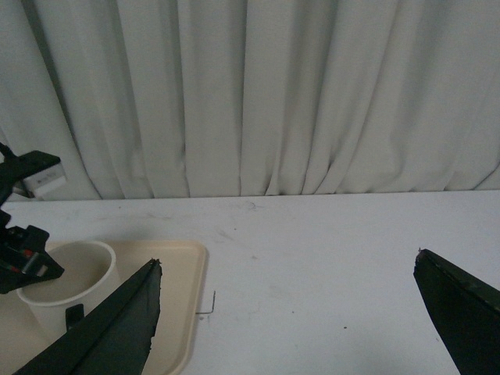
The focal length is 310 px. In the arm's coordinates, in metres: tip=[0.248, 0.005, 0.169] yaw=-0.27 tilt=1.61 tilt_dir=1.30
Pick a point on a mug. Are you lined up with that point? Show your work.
Mug: pixel (71, 282)
Spot straight below the gripper: below the picture
Gap right in the picture ~ -0.236 m
Gap up in the picture ~ 0.211 m
Picture right, in the arm's axes = (cos(yaw), sin(yaw)) = (cos(-0.27), sin(-0.27)) = (0.964, -0.267)
Picture up, in the arm's axes = (-sin(yaw), cos(yaw)) = (0.267, 0.964)
Move = gap right * picture right + gap up * picture up = -0.236 * (0.964, -0.267) + 0.211 * (0.267, 0.964) = (-0.171, 0.266) m
Target = tip + move = (0.248, 0.005) + (-0.171, 0.266) = (0.077, 0.271) m
Length of the move = sqrt((-0.171)**2 + 0.266**2) = 0.316 m
Lined up (within 0.02 m)? 0.316 >= 0.02, so no
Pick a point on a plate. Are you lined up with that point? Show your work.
Plate: pixel (183, 313)
Spot straight below the gripper: below the picture
Gap right in the picture ~ -0.095 m
Gap up in the picture ~ 0.192 m
Picture right, in the arm's axes = (cos(yaw), sin(yaw)) = (cos(-0.27), sin(-0.27)) = (0.964, -0.267)
Picture up, in the arm's axes = (-sin(yaw), cos(yaw)) = (0.267, 0.964)
Move = gap right * picture right + gap up * picture up = -0.095 * (0.964, -0.267) + 0.192 * (0.267, 0.964) = (-0.040, 0.210) m
Target = tip + move = (0.248, 0.005) + (-0.040, 0.210) = (0.208, 0.215) m
Length of the move = sqrt((-0.040)**2 + 0.210**2) = 0.214 m
Lined up (within 0.02 m)? 0.214 >= 0.02, so no
